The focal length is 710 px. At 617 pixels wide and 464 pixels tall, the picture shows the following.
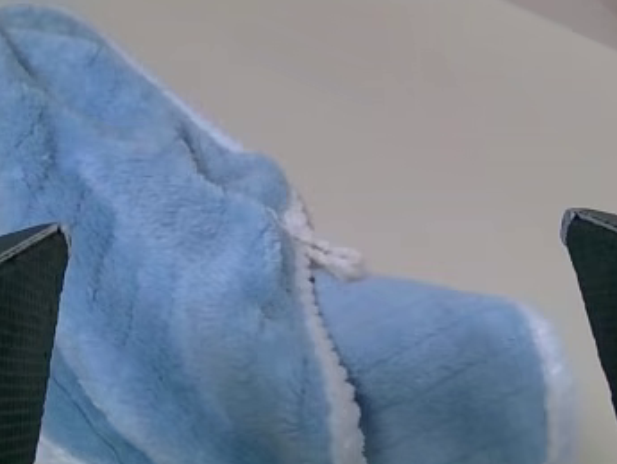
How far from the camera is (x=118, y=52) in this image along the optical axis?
34.2cm

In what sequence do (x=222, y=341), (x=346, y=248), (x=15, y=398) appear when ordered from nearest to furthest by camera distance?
(x=15, y=398)
(x=222, y=341)
(x=346, y=248)

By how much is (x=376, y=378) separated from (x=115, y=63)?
14.9 centimetres

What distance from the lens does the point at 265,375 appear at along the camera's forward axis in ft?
0.59

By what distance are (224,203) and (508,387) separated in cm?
9.7

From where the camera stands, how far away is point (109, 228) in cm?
19.8

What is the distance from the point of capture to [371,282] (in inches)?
9.09

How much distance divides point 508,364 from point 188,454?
9.5cm

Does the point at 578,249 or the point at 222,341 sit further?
the point at 222,341

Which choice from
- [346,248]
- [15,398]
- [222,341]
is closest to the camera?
[15,398]

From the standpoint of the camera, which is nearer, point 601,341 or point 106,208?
point 601,341

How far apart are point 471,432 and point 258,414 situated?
0.212ft

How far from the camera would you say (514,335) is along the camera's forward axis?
213mm

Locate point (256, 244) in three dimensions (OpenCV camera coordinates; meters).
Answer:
(-0.014, 0.003, 0.193)

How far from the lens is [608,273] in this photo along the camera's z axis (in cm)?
9.4

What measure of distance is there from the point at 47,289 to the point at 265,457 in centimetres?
10.0

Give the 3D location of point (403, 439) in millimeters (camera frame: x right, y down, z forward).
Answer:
(26, 57, 199)

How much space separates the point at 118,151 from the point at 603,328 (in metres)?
0.15

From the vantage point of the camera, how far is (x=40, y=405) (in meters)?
0.09

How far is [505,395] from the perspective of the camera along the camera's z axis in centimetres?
20.8

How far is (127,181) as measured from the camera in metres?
0.20

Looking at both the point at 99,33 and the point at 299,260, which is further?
the point at 99,33

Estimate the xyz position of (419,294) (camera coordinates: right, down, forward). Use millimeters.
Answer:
(34, 19, 222)
